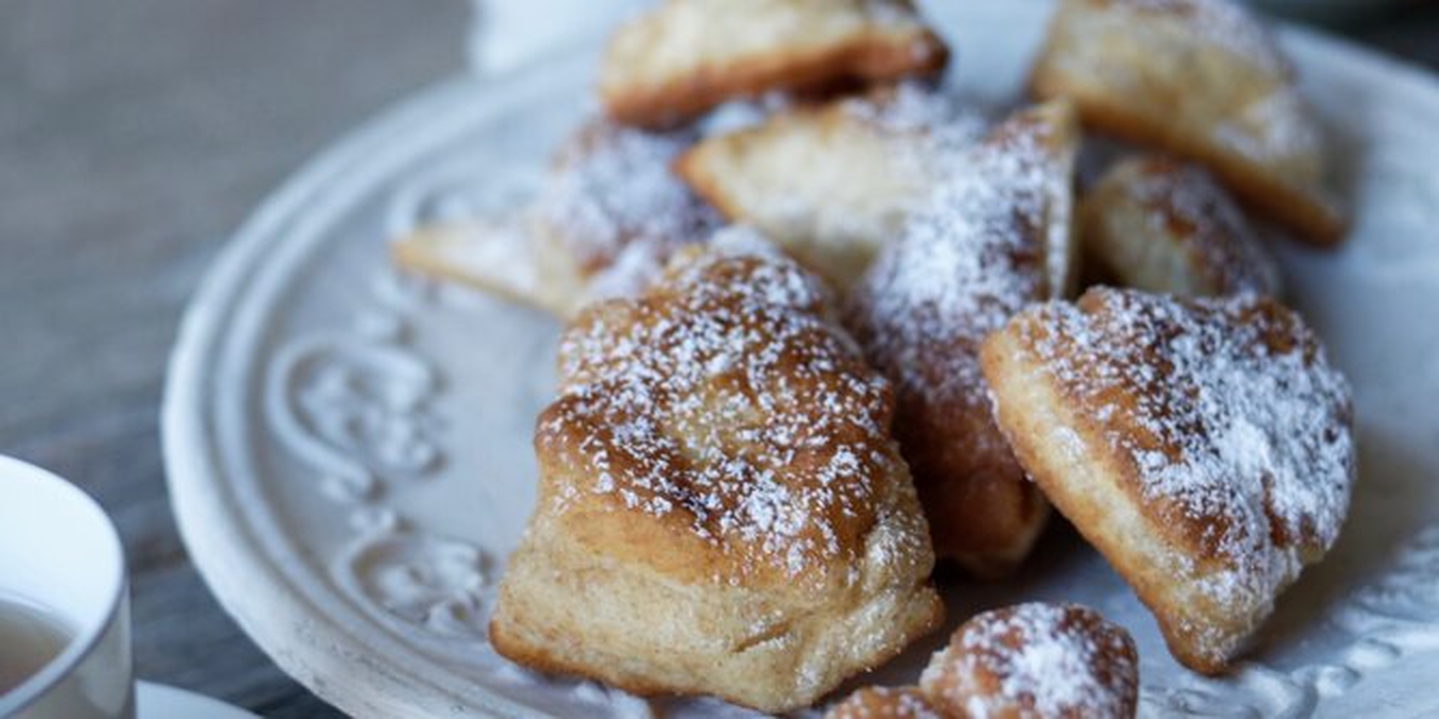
Q: How far from the camera would you say the fried pastry @ x=957, y=311 is in inches? Use a full sentence.
A: The camera is separated from the fried pastry @ x=957, y=311 by 15.4 inches.
